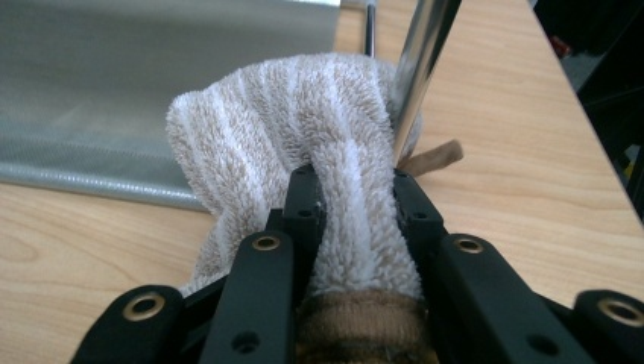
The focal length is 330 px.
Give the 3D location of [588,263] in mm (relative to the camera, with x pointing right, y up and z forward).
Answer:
(129, -39, 158)

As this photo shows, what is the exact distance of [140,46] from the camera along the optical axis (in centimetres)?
24.9

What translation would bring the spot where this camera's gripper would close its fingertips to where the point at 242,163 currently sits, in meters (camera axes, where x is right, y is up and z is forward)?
(-0.038, 0.014, 0.010)

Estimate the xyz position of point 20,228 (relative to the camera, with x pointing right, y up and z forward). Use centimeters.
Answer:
(-13.2, -2.0, 14.4)

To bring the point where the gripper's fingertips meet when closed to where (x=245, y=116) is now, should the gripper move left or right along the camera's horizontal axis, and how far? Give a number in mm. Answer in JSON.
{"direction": "left", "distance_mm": 40}

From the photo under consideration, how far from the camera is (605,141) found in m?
1.086

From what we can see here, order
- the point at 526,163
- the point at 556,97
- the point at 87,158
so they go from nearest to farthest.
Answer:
the point at 87,158 → the point at 526,163 → the point at 556,97

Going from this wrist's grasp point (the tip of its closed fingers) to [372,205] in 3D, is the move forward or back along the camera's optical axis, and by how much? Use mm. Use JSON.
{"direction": "back", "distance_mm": 24}

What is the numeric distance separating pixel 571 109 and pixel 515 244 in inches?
5.75

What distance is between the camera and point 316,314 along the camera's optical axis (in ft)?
0.230

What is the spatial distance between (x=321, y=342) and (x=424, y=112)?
0.189 m

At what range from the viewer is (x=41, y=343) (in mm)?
116

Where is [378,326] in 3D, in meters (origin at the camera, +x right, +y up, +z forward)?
(0.012, -0.029, 0.066)

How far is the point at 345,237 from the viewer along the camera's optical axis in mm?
82

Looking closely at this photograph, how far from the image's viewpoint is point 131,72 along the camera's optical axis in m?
0.226

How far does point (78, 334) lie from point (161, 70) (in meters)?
0.176

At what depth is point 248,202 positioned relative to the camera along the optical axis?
11.5 cm

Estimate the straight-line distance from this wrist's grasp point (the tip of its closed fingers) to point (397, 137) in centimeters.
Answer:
3.6

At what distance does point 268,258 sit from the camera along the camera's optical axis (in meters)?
0.069

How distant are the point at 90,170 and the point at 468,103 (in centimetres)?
23.8

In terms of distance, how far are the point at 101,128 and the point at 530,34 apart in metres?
0.378

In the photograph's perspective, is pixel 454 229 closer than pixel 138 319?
No

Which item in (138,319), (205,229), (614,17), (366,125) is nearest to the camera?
(138,319)

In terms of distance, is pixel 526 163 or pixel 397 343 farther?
pixel 526 163

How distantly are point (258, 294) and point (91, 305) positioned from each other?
10.6 cm

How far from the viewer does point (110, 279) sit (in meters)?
0.133

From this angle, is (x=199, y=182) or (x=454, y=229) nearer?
(x=199, y=182)
